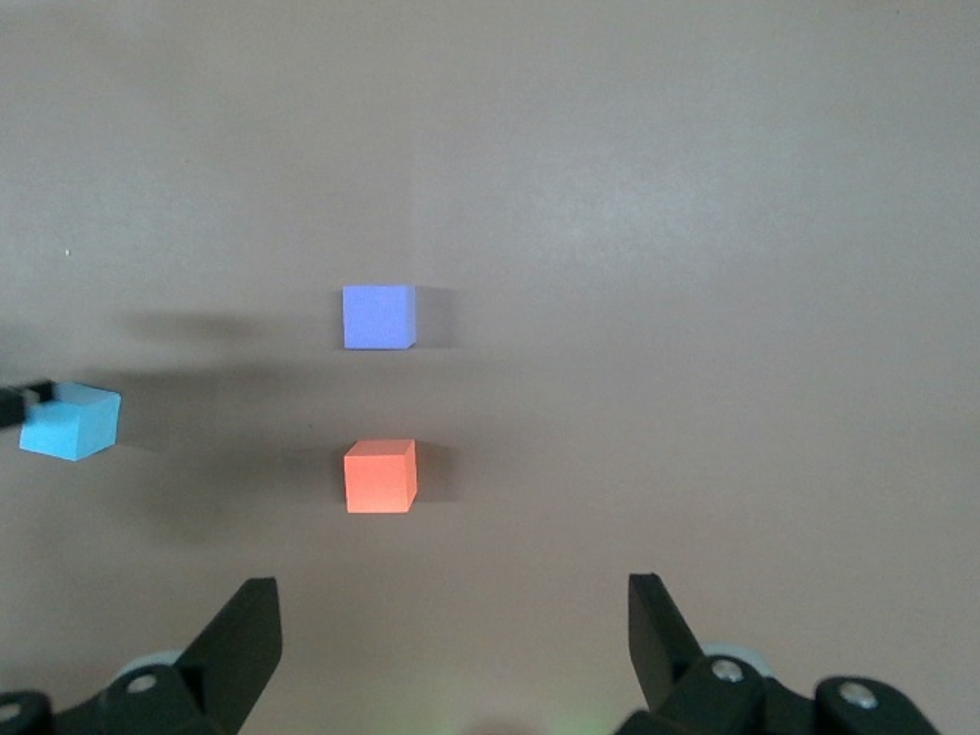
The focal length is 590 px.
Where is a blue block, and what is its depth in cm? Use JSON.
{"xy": [69, 427], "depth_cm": 59.2}
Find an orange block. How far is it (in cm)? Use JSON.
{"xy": [378, 466], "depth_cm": 58.9}
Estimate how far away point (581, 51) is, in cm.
57.1
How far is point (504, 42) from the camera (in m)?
0.572
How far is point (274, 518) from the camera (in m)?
0.666
